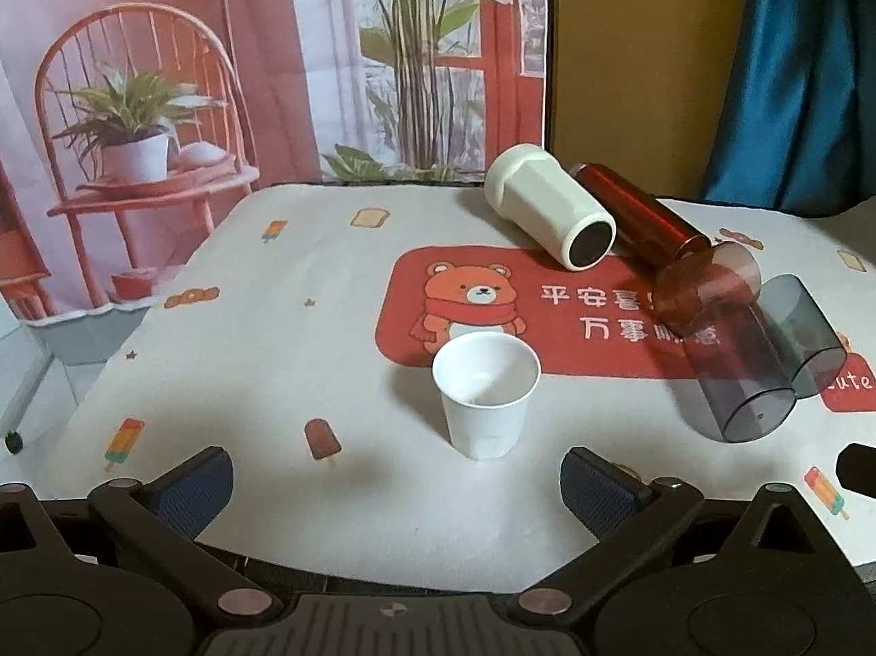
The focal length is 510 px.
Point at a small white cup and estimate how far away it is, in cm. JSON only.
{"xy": [484, 372], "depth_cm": 33.7}
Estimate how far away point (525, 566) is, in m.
0.274
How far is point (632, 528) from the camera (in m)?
0.076
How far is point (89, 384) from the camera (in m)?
1.114
